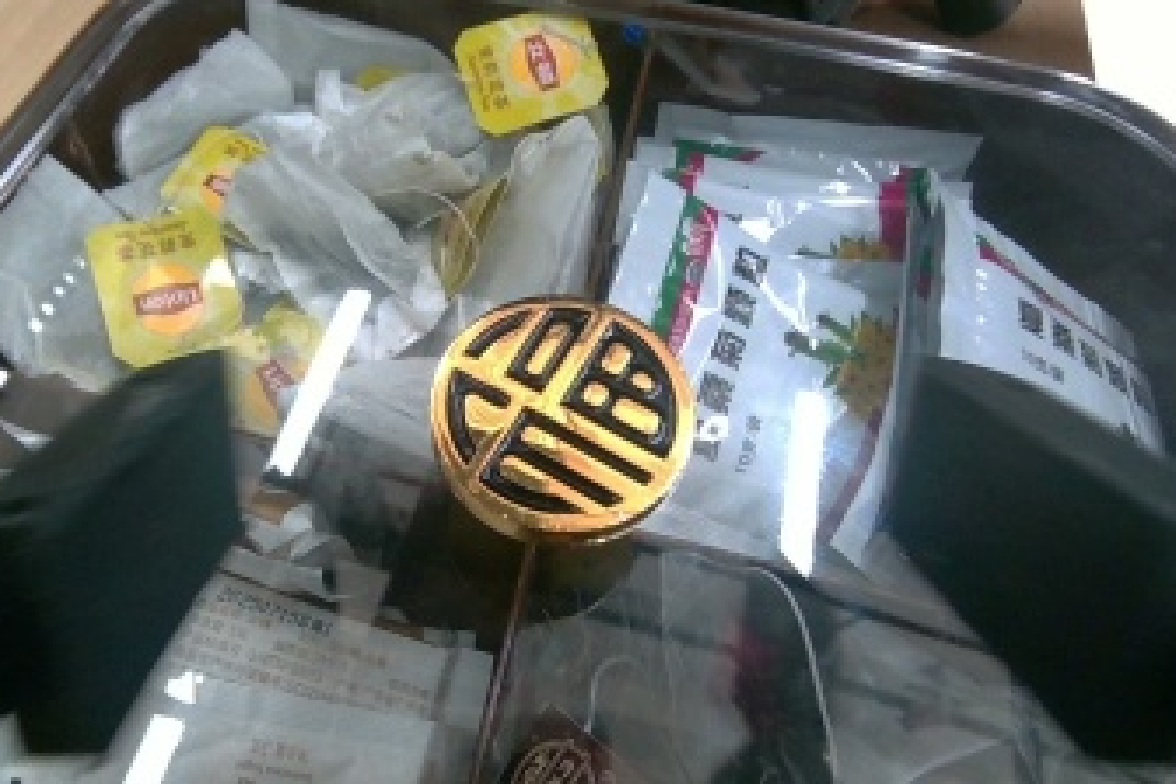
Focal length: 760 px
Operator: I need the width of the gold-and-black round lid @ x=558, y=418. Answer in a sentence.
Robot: To fit around the gold-and-black round lid @ x=558, y=418, the fingers should spread 0.032 m.
